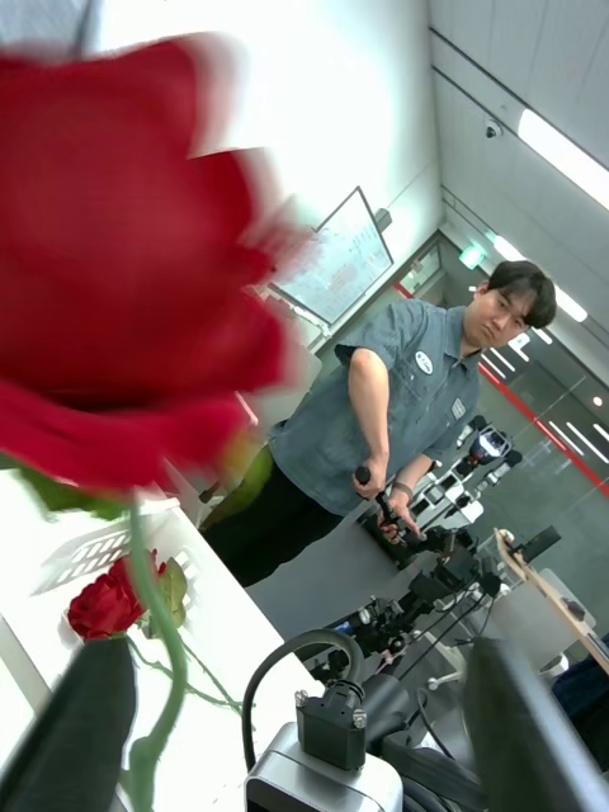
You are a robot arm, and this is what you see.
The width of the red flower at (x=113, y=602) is 0.10 m.
